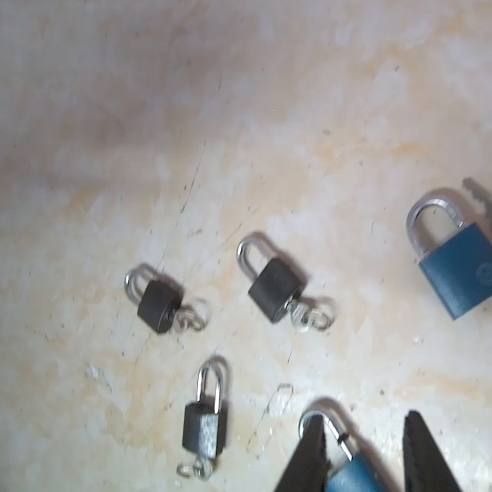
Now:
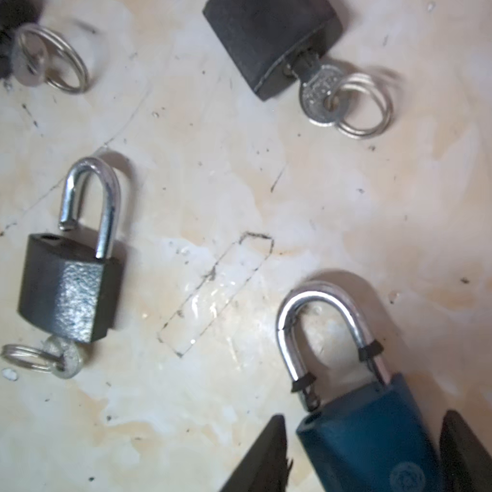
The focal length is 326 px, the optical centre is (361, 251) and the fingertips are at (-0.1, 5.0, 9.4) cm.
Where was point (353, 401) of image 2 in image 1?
[340, 468]
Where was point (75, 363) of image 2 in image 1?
[209, 471]
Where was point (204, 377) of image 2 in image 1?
[271, 468]
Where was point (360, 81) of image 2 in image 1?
[316, 307]
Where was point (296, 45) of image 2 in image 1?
[285, 301]
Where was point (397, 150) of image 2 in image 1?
[339, 333]
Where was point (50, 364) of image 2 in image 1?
[197, 473]
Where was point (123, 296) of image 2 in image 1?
[228, 428]
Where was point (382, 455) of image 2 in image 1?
out of view
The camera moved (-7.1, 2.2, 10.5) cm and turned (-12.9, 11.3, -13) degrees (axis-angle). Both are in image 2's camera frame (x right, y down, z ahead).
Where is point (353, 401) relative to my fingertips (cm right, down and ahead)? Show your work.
In image 1: (340, 468)
Lens distortion: small
Corrected for the turn = (340, 468) rotated by (12.9, -11.3, 13) degrees = (242, 366)
Parallax in x = 242 − 353 = -111 px
Pixels from centre = 242 − 361 = -119 px
Depth = (focal length × move right − pixels from centre × move ahead) ÷ parallax = (326 × (-7.1) − (-119) × 10.5) ÷ (-111) = (-2314.6 − (-1249.5)) ÷ (-111) = -1065.1 ÷ (-111) = 9.6 cm
Right of the camera ≈ -0.2 cm
Down from the camera ≈ 4.1 cm
From the fingertips = (right, down, depth) − fingertips = (-0.2, 4.1, 9.6) − (-0.1, 5.0, 9.4) = (-0.1, -0.9, 0.2) cm
Is that point where the fingertips would close? maybe
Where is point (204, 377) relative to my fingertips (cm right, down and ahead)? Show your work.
In image 1: (271, 468)
Lens distortion: small
Corrected for the turn = (271, 468) rotated by (12.9, -11.3, 13) degrees = (173, 357)
Parallax in x = 173 − 204 = -31 px
Pixels from centre = 173 − 361 = -188 px
Depth = (focal length × move right − pixels from centre × move ahead) ÷ parallax = (326 × (-7.1) − (-188) × 10.5) ÷ (-31) = (-2314.6 − (-1974)) ÷ (-31) = -340.6 ÷ (-31) = 11.0 cm
Right of the camera ≈ -5.3 cm
Down from the camera ≈ 4.0 cm
From the fingertips = (right, down, depth) − fingertips = (-5.3, 4.0, 11.0) − (-0.1, 5.0, 9.4) = (-5.2, -1.0, 1.6) cm
Is that point where the fingertips would close? no
